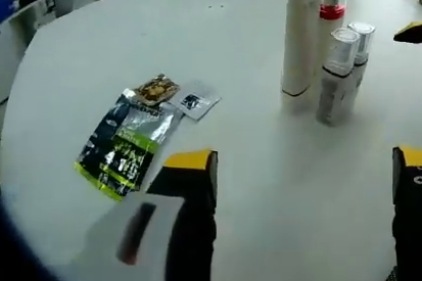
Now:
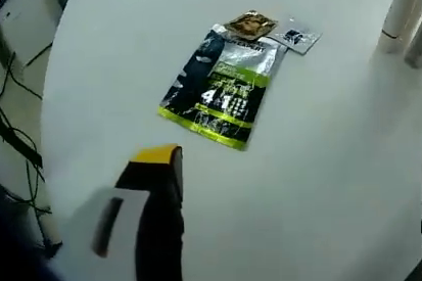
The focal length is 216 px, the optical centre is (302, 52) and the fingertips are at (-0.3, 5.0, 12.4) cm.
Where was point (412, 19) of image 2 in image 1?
[315, 71]
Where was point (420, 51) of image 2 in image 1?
[329, 107]
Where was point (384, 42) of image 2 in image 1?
[288, 101]
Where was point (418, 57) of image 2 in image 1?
[329, 114]
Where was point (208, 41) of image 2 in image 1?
[118, 105]
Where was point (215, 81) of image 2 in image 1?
[116, 144]
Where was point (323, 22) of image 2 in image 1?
[226, 85]
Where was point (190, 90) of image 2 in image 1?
[98, 150]
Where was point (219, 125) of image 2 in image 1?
[115, 184]
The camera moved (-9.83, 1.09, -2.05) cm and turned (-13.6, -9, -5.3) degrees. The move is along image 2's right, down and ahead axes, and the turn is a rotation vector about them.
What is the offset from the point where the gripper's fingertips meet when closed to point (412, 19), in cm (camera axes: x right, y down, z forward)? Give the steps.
Match in image 1: (315, 71)
Lens distortion: too large to triangulate
Depth by eye ≈ 29.9 cm
Right of the camera ≈ 16.8 cm
Down from the camera ≈ -5.0 cm
From the fingertips = (right, down, depth) − fingertips = (16.8, -5.0, 29.9) − (-0.3, 5.0, 12.4) = (17.1, -10.0, 17.5) cm
Is that point where the fingertips would close? no
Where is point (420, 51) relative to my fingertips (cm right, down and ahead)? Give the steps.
Match in image 1: (329, 107)
Lens distortion: too large to triangulate
Depth by eye ≈ 27.1 cm
Right of the camera ≈ 16.5 cm
Down from the camera ≈ -0.1 cm
From the fingertips = (right, down, depth) − fingertips = (16.5, -0.1, 27.1) − (-0.3, 5.0, 12.4) = (16.8, -5.1, 14.7) cm
Is that point where the fingertips would close? no
